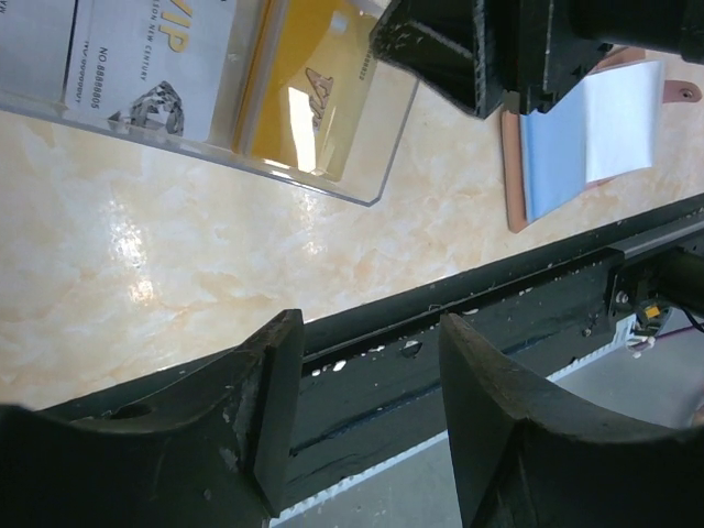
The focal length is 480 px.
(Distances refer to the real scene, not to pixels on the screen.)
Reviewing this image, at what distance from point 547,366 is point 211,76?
413 mm

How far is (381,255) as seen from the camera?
33.0cm

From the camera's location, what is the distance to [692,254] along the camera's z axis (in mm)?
502

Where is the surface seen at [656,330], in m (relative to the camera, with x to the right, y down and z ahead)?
(0.378, 0.083, 0.573)

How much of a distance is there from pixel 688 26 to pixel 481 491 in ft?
0.425

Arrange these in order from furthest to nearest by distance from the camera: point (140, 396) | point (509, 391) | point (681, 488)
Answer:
1. point (140, 396)
2. point (509, 391)
3. point (681, 488)

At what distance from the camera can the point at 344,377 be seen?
35.2 cm

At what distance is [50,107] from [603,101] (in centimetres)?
37.0

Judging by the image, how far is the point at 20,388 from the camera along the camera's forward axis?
247 mm

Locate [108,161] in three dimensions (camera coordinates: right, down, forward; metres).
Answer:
(-0.116, -0.049, 0.229)

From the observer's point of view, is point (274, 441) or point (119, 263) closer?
point (274, 441)

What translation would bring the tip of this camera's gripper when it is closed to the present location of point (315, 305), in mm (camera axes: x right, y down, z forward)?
(-29, 8, 169)

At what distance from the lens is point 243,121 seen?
240 millimetres

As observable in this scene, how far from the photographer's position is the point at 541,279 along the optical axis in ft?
1.426

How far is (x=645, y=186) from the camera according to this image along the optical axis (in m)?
0.461

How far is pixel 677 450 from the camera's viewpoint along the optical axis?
0.037 meters

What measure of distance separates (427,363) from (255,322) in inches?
6.28

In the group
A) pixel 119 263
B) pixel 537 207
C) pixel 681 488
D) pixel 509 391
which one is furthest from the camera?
pixel 537 207

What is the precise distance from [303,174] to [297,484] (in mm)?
240

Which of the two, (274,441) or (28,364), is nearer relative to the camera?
(274,441)

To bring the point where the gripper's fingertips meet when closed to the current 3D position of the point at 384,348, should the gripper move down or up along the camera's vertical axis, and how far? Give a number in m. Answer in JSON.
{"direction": "down", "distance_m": 0.045}

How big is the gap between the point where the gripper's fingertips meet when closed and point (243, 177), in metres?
0.147

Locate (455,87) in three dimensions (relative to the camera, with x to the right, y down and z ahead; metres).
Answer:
(0.043, -0.072, 0.193)

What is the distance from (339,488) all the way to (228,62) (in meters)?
0.325

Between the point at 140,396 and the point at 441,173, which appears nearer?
the point at 140,396

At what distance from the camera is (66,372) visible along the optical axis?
25.5 centimetres

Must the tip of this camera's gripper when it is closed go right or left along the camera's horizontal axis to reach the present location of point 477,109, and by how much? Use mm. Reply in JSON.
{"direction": "right", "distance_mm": 43}
